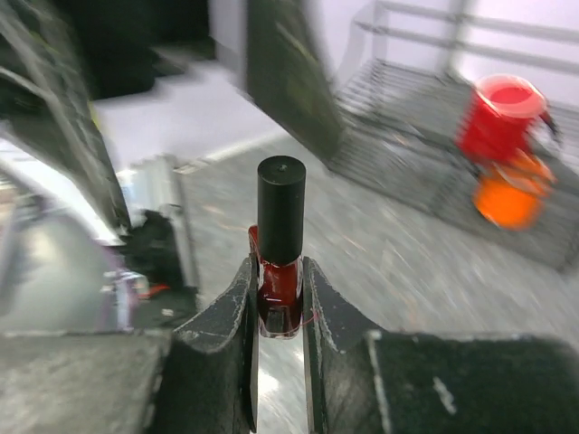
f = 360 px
> If the image were displayed upside down on a monitor, which of the black cap located at (280,172) or the dark red polish bottle located at (276,240) would a viewer see further up the screen?
The dark red polish bottle.
> Suppose the wrist-camera picture is spun 180 degrees. Of the black cap located at (280,172) or the dark red polish bottle located at (276,240), which ends up closer to the image's top?
The dark red polish bottle.
